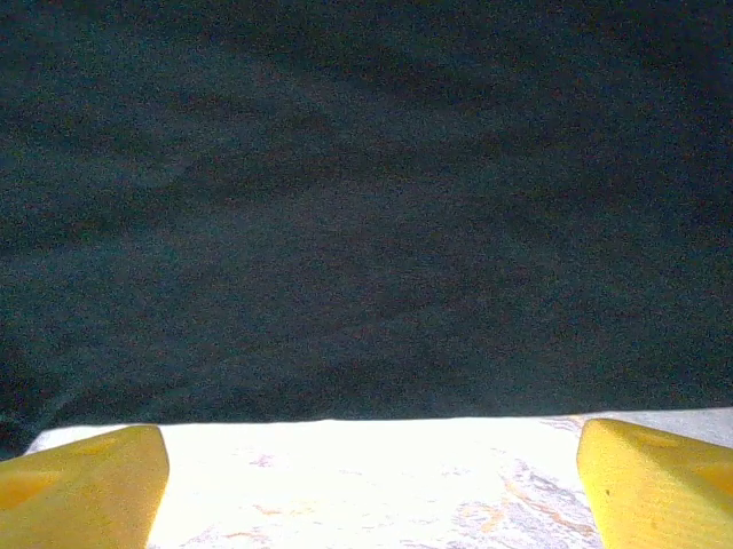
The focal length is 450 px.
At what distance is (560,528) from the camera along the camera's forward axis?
0.171 m

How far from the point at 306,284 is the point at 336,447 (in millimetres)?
78

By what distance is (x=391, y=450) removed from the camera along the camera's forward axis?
0.190 metres

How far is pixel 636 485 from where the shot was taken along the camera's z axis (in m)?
0.076

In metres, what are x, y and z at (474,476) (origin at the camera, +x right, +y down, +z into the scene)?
(0.043, 0.081, 0.178)

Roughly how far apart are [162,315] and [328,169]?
0.116m

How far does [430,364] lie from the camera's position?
0.169 metres

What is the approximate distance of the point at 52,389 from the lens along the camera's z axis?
0.886ft

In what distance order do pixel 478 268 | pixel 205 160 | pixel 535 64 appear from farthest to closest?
1. pixel 205 160
2. pixel 478 268
3. pixel 535 64

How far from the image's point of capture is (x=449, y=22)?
131mm

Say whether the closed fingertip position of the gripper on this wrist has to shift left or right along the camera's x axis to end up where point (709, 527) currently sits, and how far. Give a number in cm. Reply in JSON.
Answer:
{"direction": "right", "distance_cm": 4.5}

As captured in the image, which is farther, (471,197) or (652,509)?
(471,197)

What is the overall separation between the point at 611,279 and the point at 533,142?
48 mm

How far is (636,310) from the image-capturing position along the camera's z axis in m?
0.136

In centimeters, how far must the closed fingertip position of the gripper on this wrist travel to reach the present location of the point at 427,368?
8.0

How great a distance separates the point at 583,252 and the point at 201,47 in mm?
151

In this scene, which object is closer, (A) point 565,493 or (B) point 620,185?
(B) point 620,185

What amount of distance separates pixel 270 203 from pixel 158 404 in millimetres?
138

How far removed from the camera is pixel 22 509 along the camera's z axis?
6.1cm

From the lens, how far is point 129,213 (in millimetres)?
202

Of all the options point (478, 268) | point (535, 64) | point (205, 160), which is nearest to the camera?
point (535, 64)

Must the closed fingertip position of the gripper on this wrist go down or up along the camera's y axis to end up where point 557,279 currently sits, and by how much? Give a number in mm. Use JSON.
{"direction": "up", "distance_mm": 34}

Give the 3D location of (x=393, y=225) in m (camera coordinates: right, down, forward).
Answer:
(0.009, -0.017, 0.158)

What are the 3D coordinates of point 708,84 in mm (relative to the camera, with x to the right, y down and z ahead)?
(88, -49, 114)

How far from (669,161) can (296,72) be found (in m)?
0.119

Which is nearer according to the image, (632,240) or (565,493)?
(632,240)

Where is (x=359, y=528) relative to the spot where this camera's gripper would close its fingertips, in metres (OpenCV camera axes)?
(-0.005, 0.086, 0.119)
